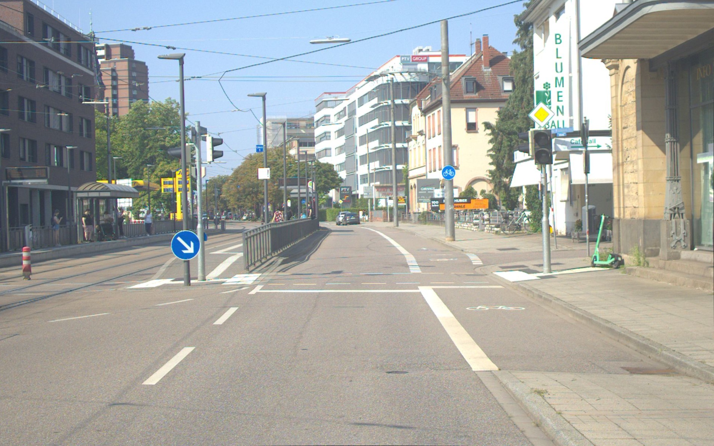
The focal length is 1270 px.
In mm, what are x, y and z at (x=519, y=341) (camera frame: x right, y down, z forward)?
(2001, 1490, 15480)

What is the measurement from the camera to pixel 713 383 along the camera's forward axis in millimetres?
11283

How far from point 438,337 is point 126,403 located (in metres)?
6.32

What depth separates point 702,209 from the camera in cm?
2345

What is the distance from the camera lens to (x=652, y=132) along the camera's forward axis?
24.8 m

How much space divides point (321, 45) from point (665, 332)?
3923 centimetres

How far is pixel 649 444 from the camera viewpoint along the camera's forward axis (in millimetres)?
8035

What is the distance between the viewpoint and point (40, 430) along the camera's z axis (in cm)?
900

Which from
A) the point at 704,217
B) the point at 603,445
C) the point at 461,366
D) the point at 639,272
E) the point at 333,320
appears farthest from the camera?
the point at 639,272

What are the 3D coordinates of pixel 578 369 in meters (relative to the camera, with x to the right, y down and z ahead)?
(2.23, 1.50, 12.74)

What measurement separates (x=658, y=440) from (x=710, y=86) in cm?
1768

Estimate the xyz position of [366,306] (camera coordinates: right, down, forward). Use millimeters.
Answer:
(188, 1432, 20992)

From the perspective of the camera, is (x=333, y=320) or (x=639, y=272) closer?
(x=333, y=320)

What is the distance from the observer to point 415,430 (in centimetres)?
891

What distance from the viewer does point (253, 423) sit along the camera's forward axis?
9239 millimetres

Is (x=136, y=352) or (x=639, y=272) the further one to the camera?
(x=639, y=272)

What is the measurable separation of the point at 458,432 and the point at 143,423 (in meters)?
2.27

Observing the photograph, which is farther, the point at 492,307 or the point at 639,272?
the point at 639,272

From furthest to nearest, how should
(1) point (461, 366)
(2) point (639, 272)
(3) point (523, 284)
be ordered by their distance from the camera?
1. (3) point (523, 284)
2. (2) point (639, 272)
3. (1) point (461, 366)

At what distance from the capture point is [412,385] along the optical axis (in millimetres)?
11454

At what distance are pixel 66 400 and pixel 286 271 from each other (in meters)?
21.0

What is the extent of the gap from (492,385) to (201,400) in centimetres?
268

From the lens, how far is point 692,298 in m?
19.4
